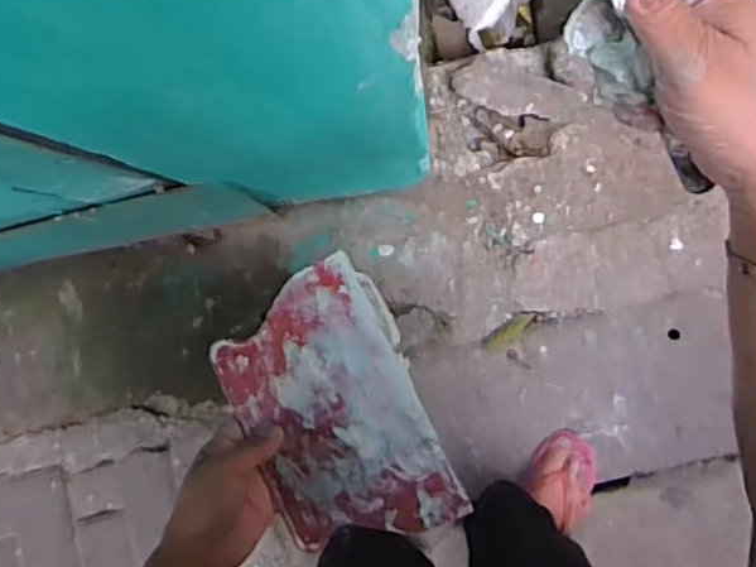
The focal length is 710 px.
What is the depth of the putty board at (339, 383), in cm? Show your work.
Opposite edges: (301, 269), (418, 534)
Actual span ≈ 23.3 cm
Span in the image = √((418 − 301)² + (534 − 269)²) = 290 px
Depth = focal length × actual span ÷ span in the image = 710 × 23.3 ÷ 290 = 57.0 cm
